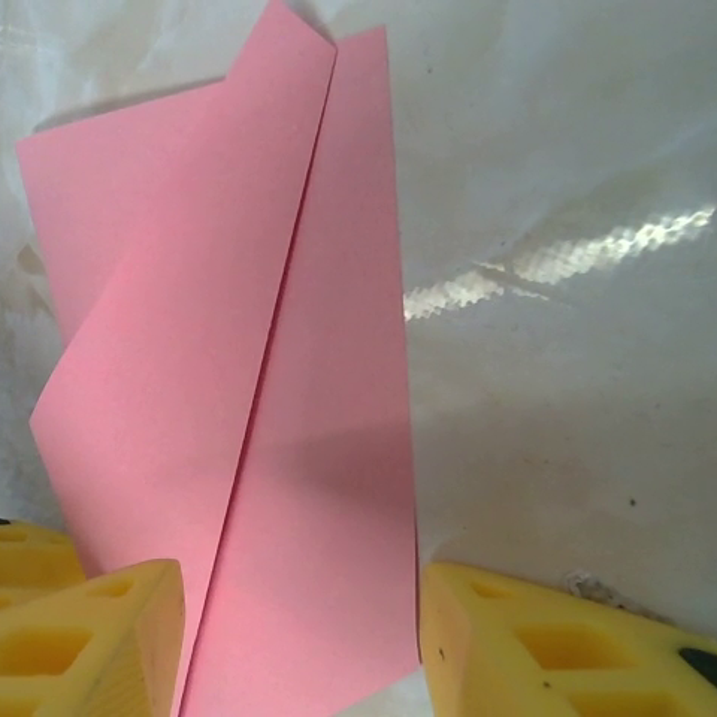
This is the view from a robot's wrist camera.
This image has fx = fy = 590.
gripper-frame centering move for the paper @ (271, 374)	left by 6 millimeters, up by 27 millimeters
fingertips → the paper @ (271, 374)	35 millimeters
